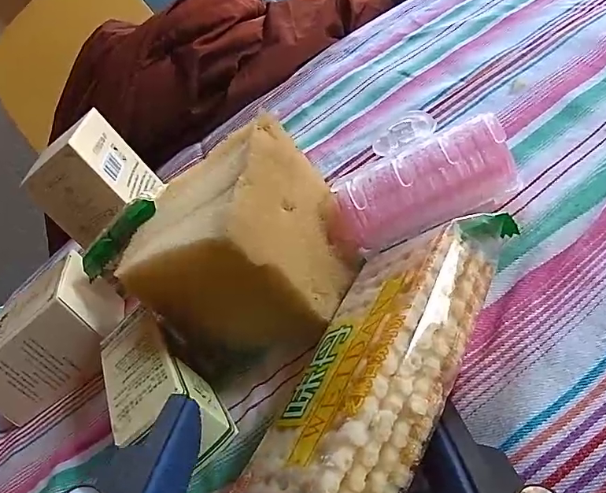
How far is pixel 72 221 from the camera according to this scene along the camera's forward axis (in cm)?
28.0

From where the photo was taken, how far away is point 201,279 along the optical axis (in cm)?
15.1

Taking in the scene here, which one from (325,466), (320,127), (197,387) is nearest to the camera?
(325,466)

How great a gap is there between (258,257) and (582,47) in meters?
0.20

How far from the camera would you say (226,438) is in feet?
0.51

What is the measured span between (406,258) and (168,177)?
29.4cm

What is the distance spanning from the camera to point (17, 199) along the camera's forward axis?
0.94 metres

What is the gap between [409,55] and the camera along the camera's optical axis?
30.9 cm

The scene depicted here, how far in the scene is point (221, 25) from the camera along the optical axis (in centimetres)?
38.0

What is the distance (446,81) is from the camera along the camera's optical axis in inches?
10.06

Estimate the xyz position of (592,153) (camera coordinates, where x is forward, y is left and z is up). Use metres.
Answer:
(0.153, -0.106, 0.035)

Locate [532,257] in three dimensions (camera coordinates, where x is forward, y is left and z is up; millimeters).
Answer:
(137, -70, -3)

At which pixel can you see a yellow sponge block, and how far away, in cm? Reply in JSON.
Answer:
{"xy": [244, 266], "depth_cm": 14.0}

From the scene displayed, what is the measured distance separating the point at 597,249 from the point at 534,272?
21 millimetres

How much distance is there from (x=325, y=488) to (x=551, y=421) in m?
0.06

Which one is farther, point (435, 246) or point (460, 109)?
point (460, 109)

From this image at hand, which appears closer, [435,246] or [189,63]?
[435,246]

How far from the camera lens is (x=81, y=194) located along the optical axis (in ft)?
0.88

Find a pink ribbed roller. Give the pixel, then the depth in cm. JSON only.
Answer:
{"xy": [425, 187], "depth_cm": 15.7}
